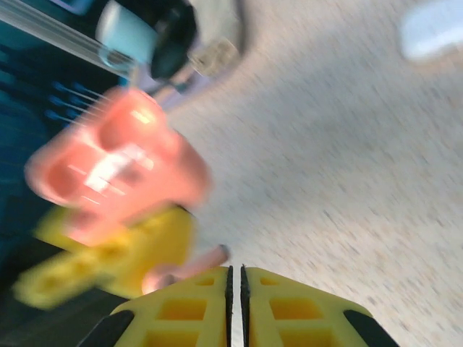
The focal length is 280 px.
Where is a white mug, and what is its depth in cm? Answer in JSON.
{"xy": [123, 32], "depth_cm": 54.2}
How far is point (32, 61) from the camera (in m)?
0.635
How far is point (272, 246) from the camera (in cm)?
28.2
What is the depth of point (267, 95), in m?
0.339
